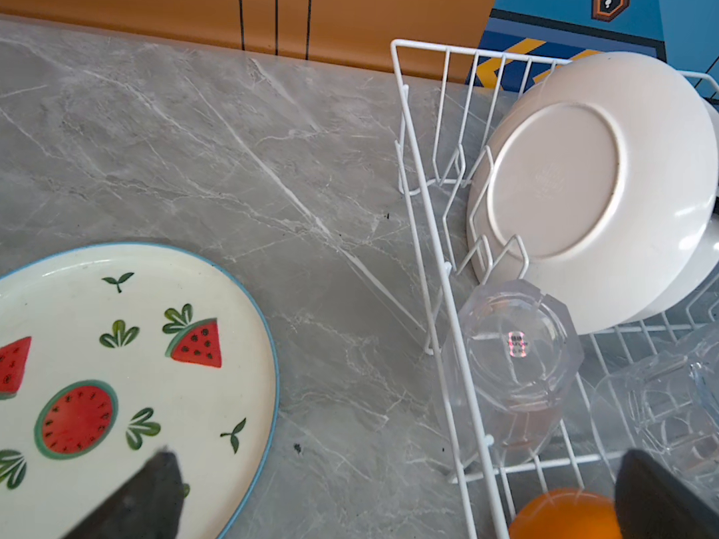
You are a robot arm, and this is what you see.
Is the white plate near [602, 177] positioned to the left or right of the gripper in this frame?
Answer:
right
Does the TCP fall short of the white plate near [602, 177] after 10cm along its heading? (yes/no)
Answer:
yes
